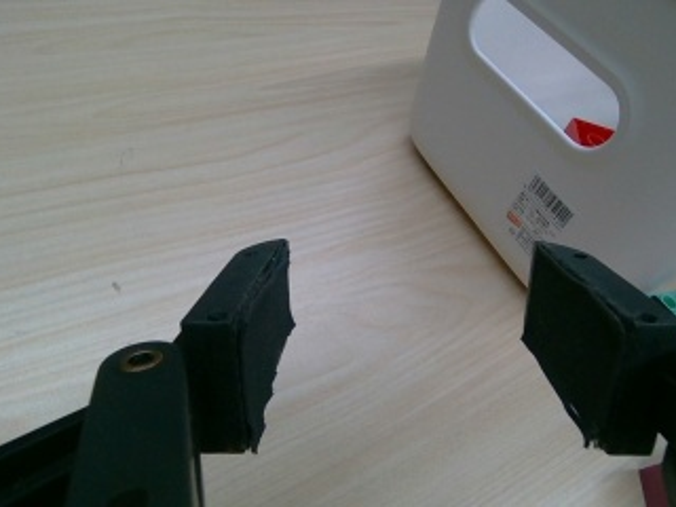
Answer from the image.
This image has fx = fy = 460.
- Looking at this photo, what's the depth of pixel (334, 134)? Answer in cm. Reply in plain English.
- From where the picture was taken, pixel (334, 134) is about 28.9 cm away.
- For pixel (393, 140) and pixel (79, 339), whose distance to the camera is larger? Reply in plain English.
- Of pixel (393, 140) and pixel (79, 339), the camera is farther from pixel (393, 140).
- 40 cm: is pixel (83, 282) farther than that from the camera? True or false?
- false
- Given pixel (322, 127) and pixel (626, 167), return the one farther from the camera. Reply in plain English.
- Of pixel (322, 127) and pixel (626, 167), the more remote from the camera is pixel (322, 127).
